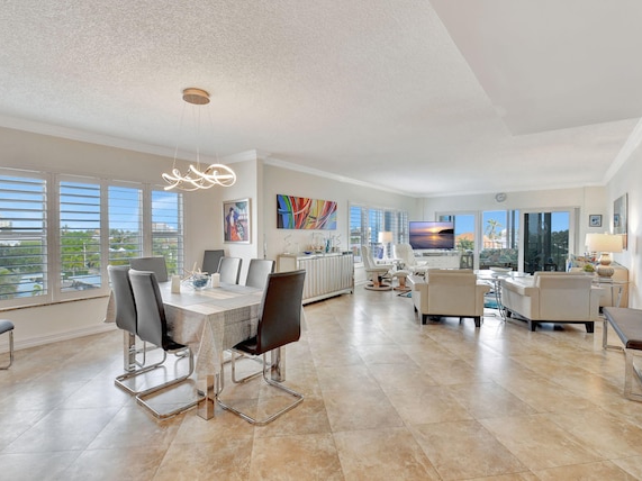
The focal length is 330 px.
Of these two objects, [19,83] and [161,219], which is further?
[161,219]

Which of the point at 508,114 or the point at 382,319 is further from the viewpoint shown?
the point at 382,319

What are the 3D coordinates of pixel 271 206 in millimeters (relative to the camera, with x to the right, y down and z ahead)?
(-839, -582, 5587)

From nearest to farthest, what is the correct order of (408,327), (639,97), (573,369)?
1. (639,97)
2. (573,369)
3. (408,327)

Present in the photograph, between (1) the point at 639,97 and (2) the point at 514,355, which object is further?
(2) the point at 514,355

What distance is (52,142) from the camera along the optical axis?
3.78 meters

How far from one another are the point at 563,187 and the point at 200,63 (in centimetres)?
907

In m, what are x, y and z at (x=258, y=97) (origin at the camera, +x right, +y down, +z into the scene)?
(-0.57, -1.29, 2.96)

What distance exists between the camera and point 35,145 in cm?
366

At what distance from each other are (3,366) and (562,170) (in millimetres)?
8608

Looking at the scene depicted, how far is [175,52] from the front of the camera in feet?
7.24

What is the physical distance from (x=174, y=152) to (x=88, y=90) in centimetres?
200

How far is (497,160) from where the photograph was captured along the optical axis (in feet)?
17.7

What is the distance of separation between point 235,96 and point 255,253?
262 cm

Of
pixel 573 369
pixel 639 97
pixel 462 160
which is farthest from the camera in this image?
pixel 462 160

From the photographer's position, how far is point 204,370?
213 centimetres

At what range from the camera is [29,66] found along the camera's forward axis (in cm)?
243

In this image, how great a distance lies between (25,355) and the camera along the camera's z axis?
339 centimetres

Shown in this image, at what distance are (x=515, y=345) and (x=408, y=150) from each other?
115 inches

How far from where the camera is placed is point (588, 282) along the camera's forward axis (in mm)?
4053

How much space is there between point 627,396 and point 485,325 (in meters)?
2.02

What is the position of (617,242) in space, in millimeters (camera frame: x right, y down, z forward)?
(4042, 23, 4473)

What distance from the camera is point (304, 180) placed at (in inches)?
246
